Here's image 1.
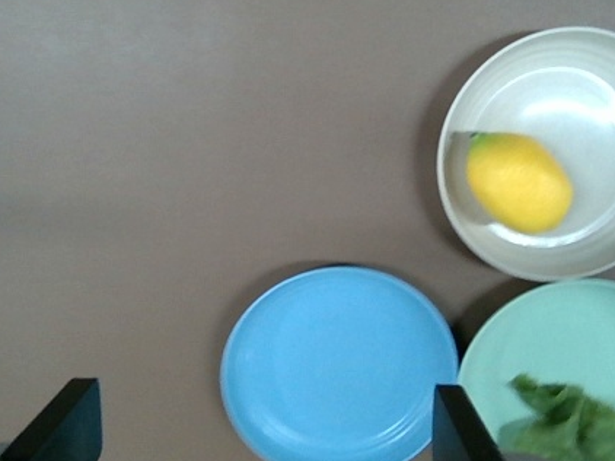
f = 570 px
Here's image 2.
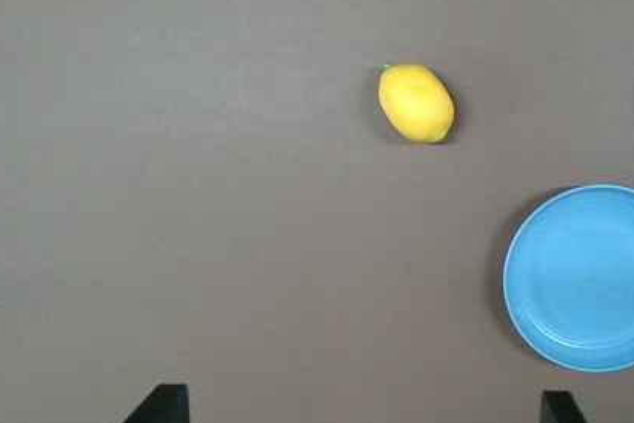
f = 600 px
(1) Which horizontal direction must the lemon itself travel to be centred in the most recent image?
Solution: Left.
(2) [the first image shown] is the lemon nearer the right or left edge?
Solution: Right.
